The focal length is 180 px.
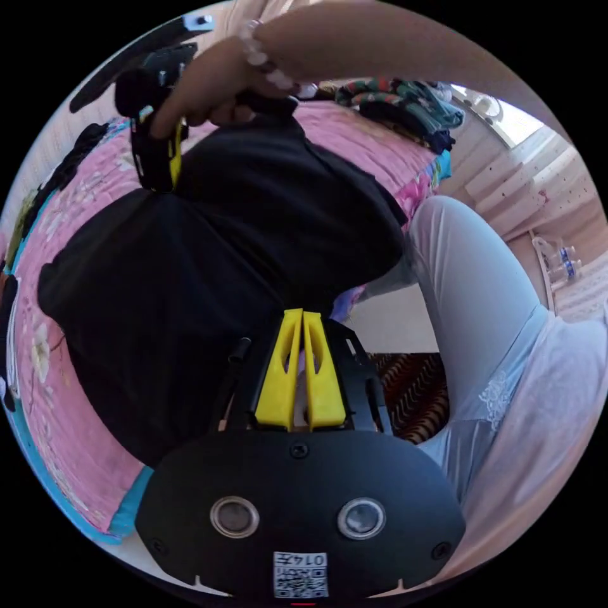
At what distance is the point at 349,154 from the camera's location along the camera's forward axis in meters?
0.190

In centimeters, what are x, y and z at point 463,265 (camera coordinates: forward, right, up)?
(17.7, 20.9, 6.0)

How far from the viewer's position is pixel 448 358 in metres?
0.191

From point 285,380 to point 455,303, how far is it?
0.236m

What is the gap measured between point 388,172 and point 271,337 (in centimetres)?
28.9

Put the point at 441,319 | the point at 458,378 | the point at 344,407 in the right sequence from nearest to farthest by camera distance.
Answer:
the point at 344,407
the point at 458,378
the point at 441,319

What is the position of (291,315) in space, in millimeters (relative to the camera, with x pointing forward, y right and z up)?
(116, -10, -3)

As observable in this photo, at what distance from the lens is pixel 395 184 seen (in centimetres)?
21.0

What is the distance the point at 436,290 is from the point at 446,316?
43mm

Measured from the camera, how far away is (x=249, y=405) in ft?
0.204

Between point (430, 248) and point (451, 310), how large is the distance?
0.347 ft

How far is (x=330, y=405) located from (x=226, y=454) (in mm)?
42

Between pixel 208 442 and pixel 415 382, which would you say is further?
pixel 415 382

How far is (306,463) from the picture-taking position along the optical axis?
0.136ft

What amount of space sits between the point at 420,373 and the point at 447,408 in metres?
0.095

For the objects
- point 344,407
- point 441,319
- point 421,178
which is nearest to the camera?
point 344,407

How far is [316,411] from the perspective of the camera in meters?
0.062

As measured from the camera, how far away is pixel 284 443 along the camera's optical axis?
4.7 centimetres

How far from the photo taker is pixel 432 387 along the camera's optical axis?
22.0 centimetres

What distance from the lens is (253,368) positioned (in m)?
0.078

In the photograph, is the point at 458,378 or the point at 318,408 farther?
the point at 458,378

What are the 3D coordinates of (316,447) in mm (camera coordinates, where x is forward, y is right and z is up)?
(46, 3, -43)

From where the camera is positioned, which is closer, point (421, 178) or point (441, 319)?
point (441, 319)
